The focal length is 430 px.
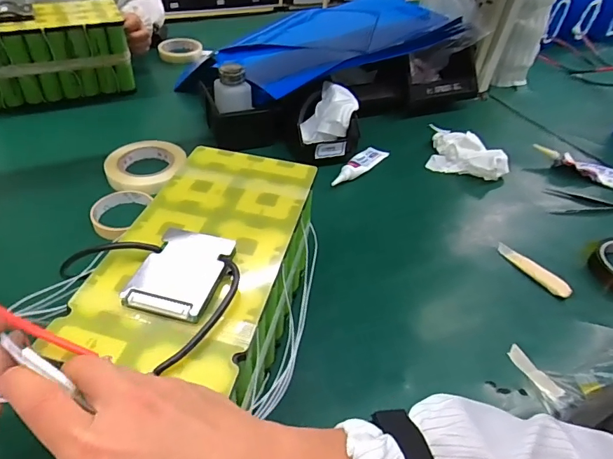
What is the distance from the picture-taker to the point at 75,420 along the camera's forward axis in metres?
0.20

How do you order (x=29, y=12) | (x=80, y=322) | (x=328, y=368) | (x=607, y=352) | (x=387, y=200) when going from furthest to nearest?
1. (x=29, y=12)
2. (x=387, y=200)
3. (x=607, y=352)
4. (x=328, y=368)
5. (x=80, y=322)

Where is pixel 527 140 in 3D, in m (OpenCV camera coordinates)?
(0.349, -0.141, 0.707)

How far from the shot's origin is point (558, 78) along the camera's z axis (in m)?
1.03

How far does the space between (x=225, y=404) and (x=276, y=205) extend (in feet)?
0.70

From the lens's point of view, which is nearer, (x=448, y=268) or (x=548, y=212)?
(x=448, y=268)

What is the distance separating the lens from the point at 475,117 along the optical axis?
2.609ft

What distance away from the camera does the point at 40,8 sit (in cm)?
76.4

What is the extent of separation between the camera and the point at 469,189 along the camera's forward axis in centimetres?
68.1

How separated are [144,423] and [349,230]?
0.41 m

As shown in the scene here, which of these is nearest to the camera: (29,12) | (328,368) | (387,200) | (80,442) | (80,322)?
(80,442)

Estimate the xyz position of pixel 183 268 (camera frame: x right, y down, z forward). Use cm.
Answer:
(-9.5, 3.0, 32.6)

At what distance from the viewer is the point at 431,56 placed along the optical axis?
85.2 cm

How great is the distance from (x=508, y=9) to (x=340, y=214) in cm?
50.3

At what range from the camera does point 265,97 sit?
2.213ft

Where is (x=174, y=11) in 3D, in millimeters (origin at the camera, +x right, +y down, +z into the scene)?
(-769, -1264, 2465)

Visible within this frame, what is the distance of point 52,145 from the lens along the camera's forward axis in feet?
2.52

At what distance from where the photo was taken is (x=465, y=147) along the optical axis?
2.257 ft

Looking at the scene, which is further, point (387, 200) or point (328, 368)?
point (387, 200)

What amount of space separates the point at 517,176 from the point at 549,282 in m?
0.24

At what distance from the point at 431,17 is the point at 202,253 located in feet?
2.42

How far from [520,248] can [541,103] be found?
2.160ft

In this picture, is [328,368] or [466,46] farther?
[466,46]
